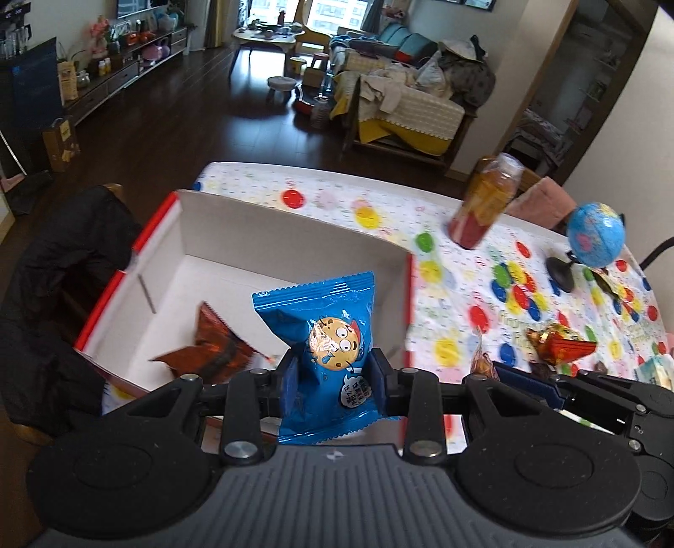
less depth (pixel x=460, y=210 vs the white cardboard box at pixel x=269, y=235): The white cardboard box at pixel x=269, y=235.
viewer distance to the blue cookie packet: 5.4 inches.
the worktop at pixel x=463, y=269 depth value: 20.1 inches.
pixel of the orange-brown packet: x=214, y=345
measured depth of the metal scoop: No metal scoop in this image.
